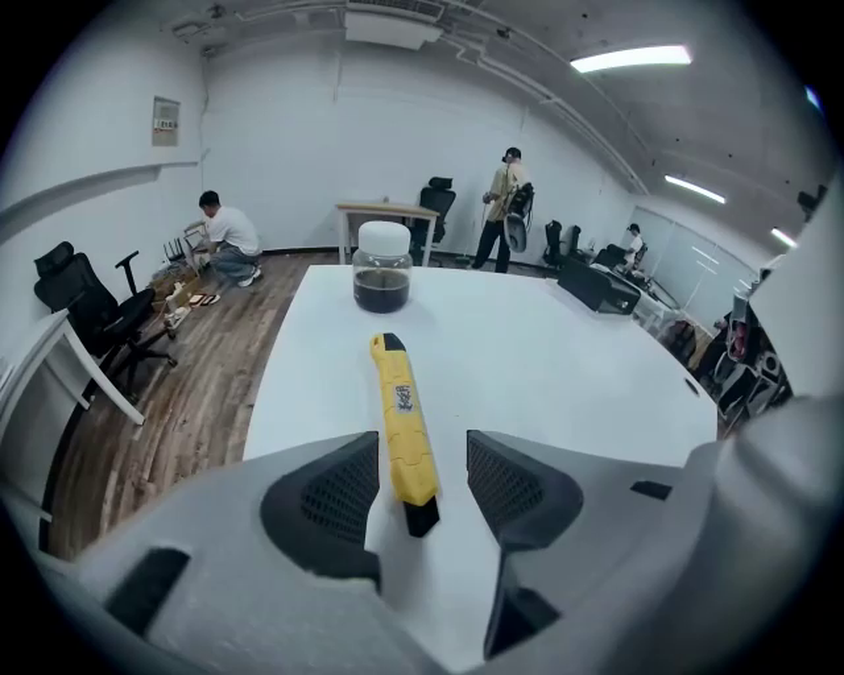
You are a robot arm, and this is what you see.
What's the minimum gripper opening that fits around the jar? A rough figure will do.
The jar measures 7 centimetres across.
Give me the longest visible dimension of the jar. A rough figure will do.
The real-world length of the jar comes to approximately 11 centimetres.
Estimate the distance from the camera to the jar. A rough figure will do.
Relative to the camera, the jar sits at a depth of 21 centimetres.
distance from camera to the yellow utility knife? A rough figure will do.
The distance from the camera to the yellow utility knife is 11 centimetres.
